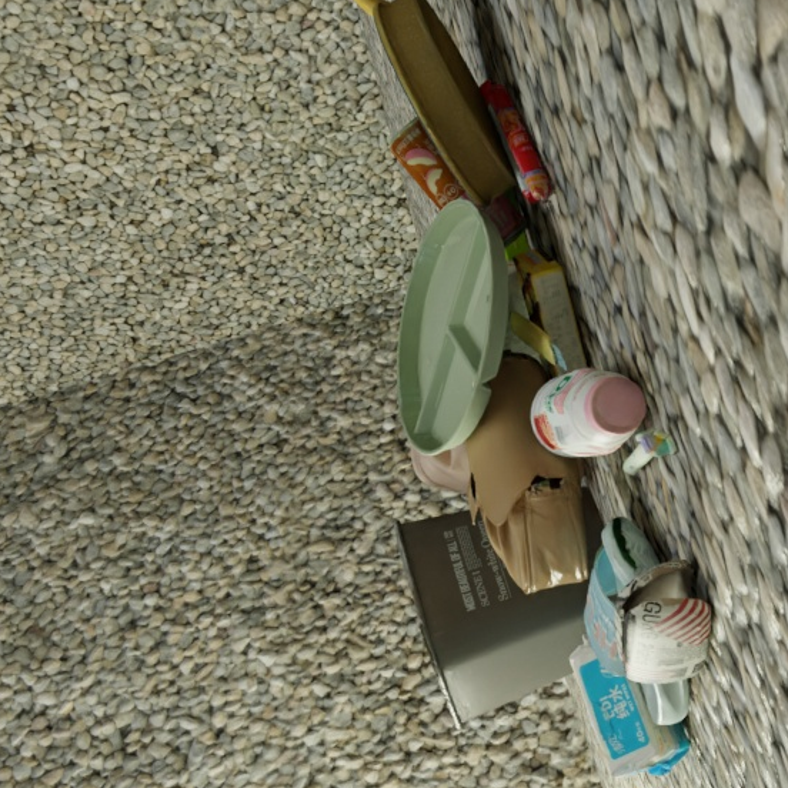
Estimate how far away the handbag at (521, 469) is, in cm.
114.5
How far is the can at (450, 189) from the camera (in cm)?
125.5
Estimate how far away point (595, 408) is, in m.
0.943
